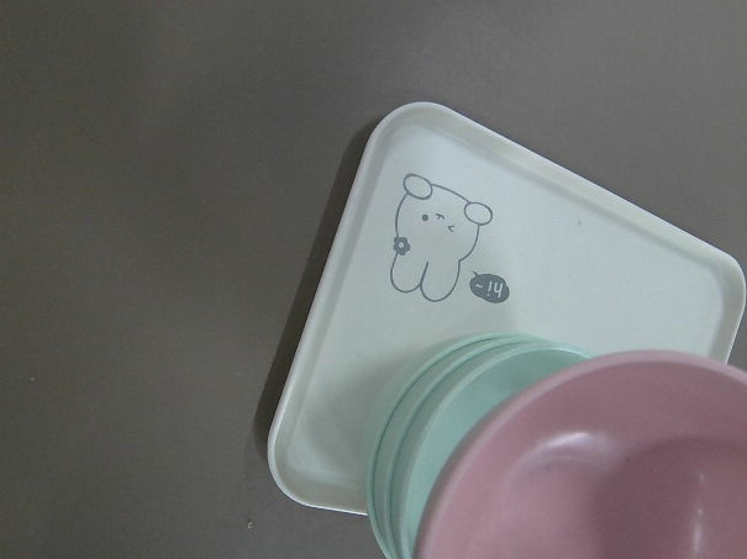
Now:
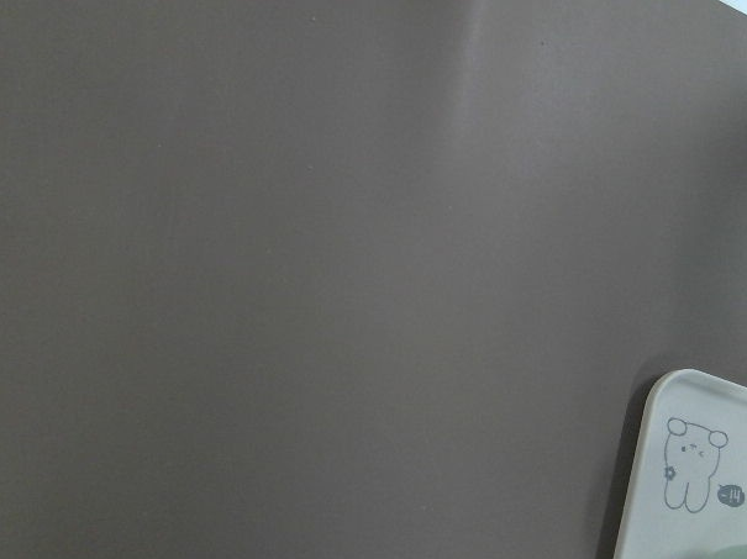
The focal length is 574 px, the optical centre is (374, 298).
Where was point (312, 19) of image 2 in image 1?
out of view
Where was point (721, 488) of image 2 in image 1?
[476, 276]
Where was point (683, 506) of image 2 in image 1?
[417, 291]
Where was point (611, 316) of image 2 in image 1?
[328, 17]
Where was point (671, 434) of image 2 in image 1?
[407, 196]
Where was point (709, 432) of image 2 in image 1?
[465, 202]
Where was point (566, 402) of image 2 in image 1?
[245, 126]
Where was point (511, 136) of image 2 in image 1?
out of view
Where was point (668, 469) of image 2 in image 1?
[399, 240]
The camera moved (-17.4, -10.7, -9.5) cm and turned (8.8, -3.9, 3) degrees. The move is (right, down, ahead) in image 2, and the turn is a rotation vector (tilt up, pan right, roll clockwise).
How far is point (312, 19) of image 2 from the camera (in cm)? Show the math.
Same point in image 1: out of view, so can't triangulate
Depth by eye: about 34.0 cm
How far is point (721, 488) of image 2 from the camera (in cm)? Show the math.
Same point in image 1: (476, 276)
Lens distortion: small
Corrected for the turn = (476, 276) rotated by (-8.8, 3.9, -3) degrees = (519, 358)
Disparity in x = 519 - 721 = -202 px
Pixels from centre = 519 - 374 = 145 px
Depth = (focal length * move right - pixels from centre * move ahead) / disparity = (574 * (-17.4) - 145 * (-9.5)) / (-202) = (-9987.6 - (-1377.5)) / (-202) = -8610.1 / (-202) = 42.6 cm
